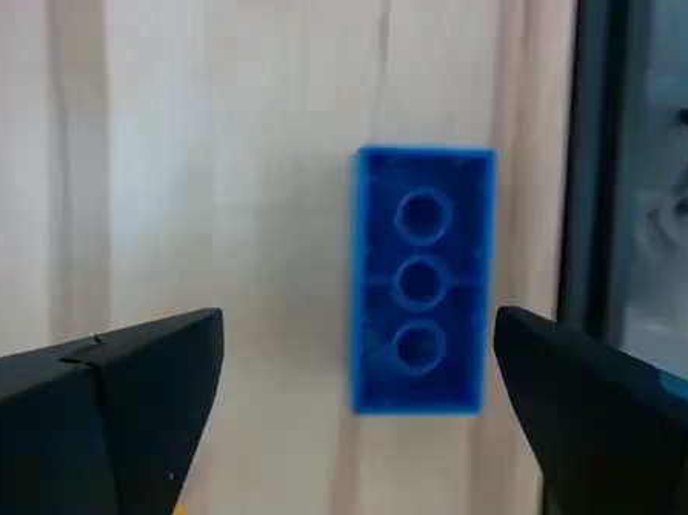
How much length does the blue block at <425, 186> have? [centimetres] 6.6 centimetres
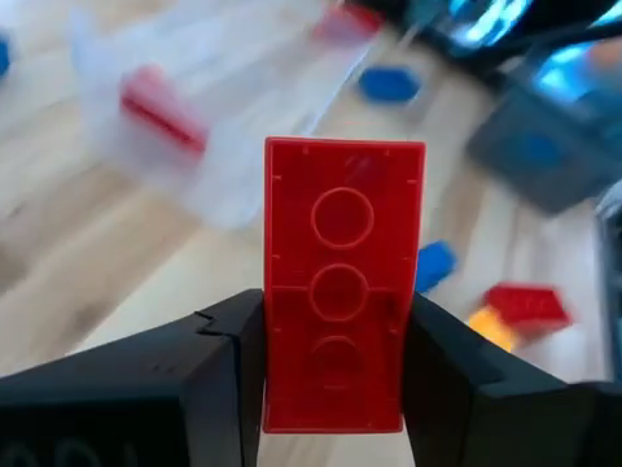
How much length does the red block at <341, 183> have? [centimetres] 6.6 centimetres
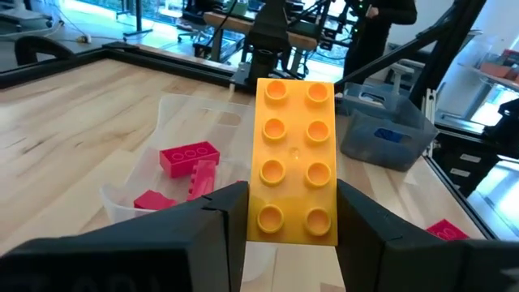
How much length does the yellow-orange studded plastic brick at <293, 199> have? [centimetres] 6.2 centimetres
